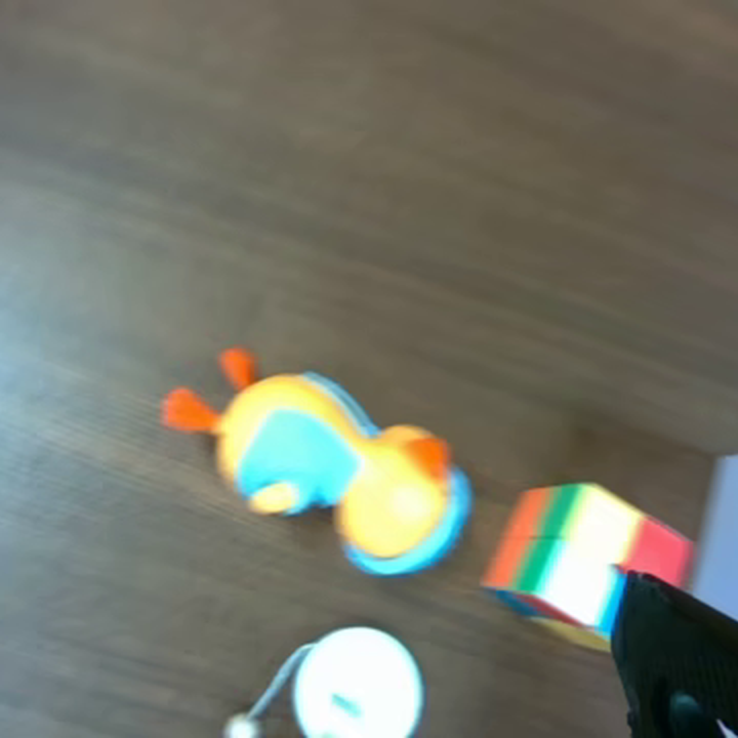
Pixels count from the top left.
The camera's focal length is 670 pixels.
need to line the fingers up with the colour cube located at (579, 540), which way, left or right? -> right
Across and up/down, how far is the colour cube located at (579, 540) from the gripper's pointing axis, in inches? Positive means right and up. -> (4.2, -3.8)
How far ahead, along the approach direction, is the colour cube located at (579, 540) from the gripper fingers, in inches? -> 5.0
